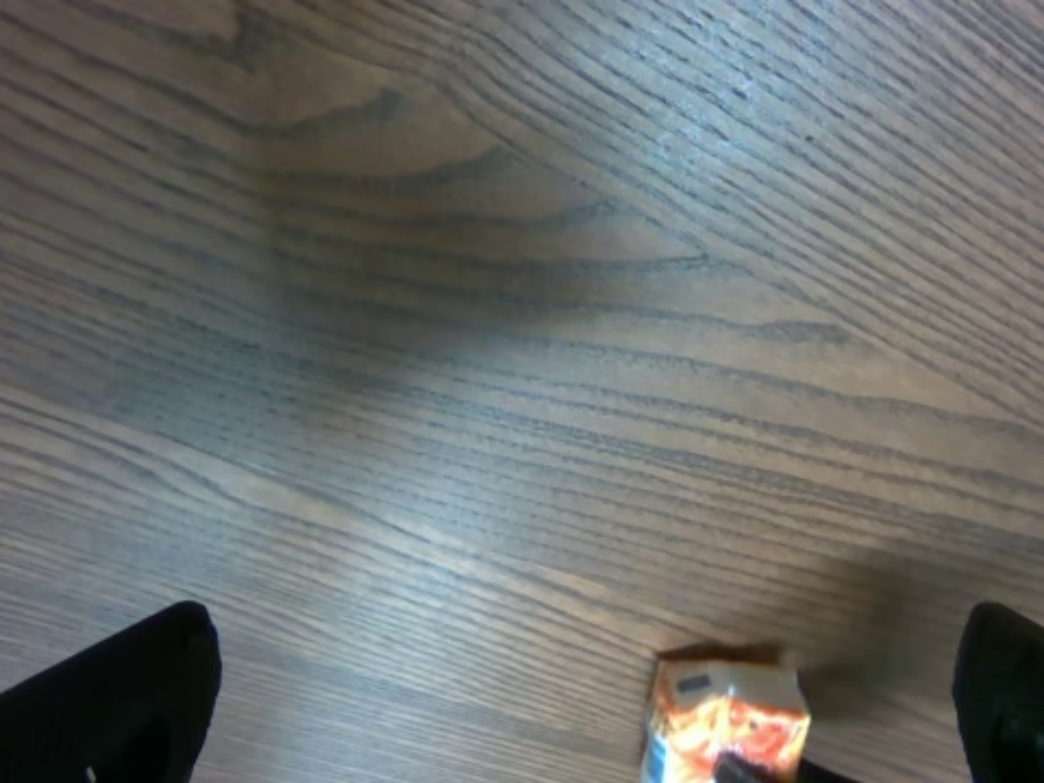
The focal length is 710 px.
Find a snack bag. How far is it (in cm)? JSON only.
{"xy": [727, 707], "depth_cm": 25.7}
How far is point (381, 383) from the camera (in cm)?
21.2
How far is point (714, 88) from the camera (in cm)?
18.4
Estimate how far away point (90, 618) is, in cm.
24.0
